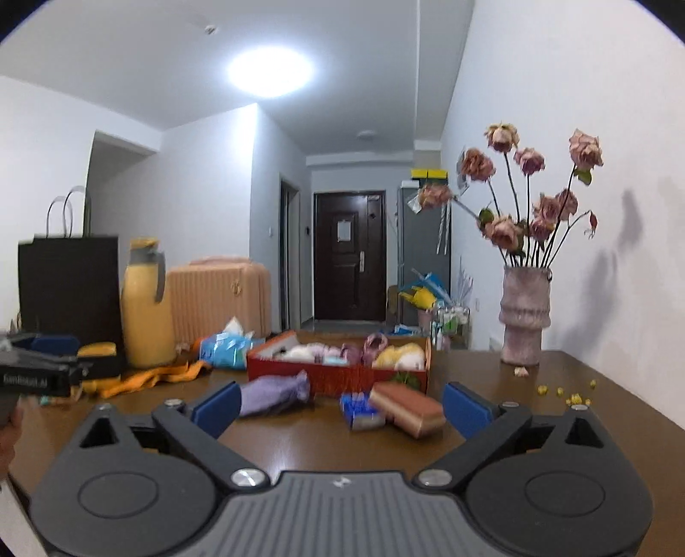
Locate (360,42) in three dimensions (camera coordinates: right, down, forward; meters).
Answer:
(0.122, -2.003, 1.764)

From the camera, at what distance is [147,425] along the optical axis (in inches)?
2.87

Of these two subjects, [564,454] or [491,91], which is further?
[491,91]

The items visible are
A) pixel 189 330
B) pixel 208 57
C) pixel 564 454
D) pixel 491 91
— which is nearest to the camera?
pixel 564 454

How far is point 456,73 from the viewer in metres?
1.91

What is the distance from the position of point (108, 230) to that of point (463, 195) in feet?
13.49

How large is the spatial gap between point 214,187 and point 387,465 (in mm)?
3247

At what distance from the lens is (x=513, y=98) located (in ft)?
3.22

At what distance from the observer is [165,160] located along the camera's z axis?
298.0cm

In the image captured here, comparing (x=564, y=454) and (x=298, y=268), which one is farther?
(x=298, y=268)

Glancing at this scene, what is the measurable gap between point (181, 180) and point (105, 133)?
3.555 feet

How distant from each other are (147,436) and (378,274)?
4918 millimetres

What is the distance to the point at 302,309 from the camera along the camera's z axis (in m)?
4.69

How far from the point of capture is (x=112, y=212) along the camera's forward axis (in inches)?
125.10

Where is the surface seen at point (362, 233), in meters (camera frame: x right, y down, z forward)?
(0.288, -1.180, 4.884)

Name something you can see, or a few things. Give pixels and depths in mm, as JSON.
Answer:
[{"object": "pink-and-orange layered sponge", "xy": [409, 407], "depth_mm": 399}, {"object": "purple drawstring pouch", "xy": [273, 394], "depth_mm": 466}, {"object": "small blue packet", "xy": [359, 409], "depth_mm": 440}, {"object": "red box", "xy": [338, 377], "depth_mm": 516}, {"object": "yellow thermos", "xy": [145, 309], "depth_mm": 640}]

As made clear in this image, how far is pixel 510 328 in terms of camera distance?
2.260 ft

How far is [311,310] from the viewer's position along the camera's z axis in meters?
5.11
